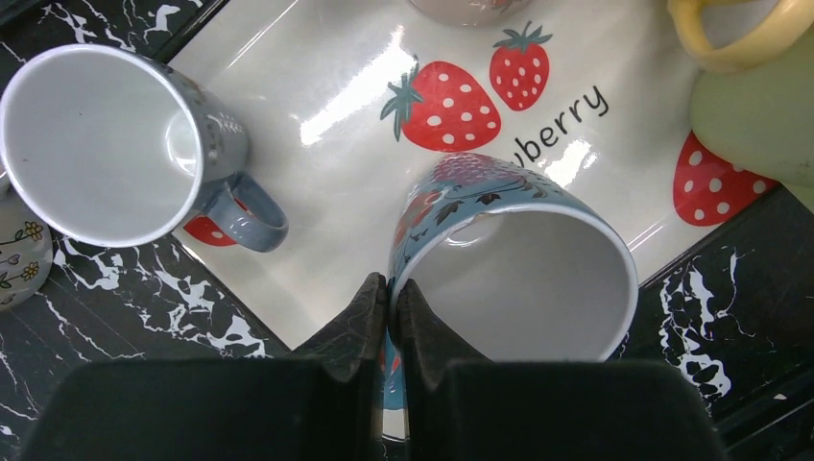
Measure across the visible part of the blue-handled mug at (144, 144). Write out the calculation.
True size ~ 6.3 cm
Edge pixels: (141, 243), (147, 59)
Size in pixels = sqrt((147 - 141)**2 + (243 - 59)**2) = 184 px
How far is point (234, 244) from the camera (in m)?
0.238
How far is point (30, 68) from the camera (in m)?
0.132
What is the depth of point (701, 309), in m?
0.258
